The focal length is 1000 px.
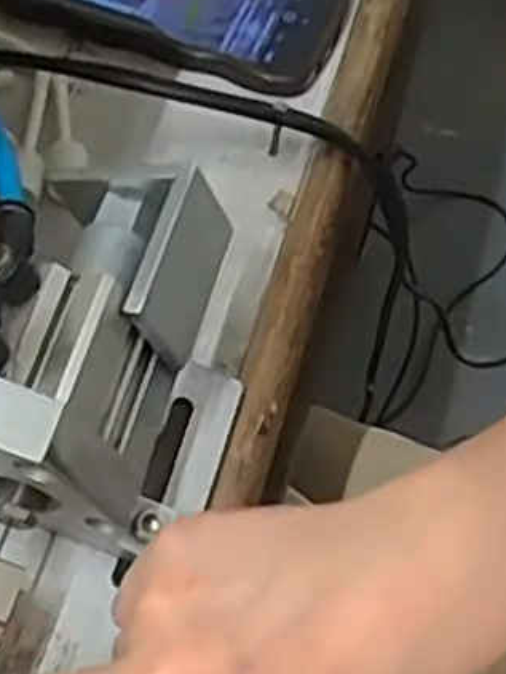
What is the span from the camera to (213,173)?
1.523ft

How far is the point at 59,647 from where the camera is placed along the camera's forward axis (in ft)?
1.08

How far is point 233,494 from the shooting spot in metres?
0.38

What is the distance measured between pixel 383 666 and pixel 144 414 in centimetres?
13.2

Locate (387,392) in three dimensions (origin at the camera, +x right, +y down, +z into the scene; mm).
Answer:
(159, 66, 1189)

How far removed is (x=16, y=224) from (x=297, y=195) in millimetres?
166

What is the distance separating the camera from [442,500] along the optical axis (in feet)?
0.81

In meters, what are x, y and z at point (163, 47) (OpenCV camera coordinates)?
(-0.042, -0.136, 0.490)

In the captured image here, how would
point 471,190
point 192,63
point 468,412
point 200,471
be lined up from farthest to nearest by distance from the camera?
point 471,190 > point 468,412 > point 192,63 > point 200,471

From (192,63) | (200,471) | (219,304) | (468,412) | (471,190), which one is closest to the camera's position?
(200,471)

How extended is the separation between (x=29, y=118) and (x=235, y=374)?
156 millimetres

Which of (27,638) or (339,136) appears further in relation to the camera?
(339,136)

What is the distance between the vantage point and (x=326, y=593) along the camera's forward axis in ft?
0.77

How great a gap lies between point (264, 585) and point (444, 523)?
47mm

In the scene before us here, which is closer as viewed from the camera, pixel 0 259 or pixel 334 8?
pixel 0 259

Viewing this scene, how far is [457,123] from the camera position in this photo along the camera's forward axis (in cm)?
149.4

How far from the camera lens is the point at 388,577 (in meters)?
0.24

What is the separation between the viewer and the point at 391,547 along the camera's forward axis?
0.793ft

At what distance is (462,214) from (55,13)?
0.95 metres

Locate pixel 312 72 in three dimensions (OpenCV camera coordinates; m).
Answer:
(0.027, -0.121, 0.479)

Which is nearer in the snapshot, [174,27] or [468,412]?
[174,27]

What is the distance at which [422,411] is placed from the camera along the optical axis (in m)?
1.19
